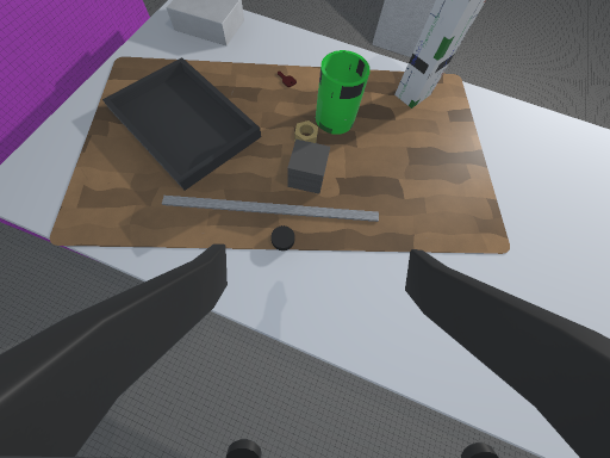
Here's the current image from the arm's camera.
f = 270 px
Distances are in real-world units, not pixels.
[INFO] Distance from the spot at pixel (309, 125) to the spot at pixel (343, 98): 6.7 cm
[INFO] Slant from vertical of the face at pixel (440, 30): 0 deg
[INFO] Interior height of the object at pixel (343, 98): 8.2 cm
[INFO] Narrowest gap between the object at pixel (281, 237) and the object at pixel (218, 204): 2.1 cm
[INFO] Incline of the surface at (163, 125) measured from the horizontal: 0 deg
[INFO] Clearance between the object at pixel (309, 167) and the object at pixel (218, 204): 2.2 cm
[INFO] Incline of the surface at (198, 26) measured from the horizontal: 90 deg
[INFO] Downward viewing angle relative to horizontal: 68 deg
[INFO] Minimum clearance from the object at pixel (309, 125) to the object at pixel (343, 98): 1.3 cm
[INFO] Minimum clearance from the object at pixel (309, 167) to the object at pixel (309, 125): 2.5 cm
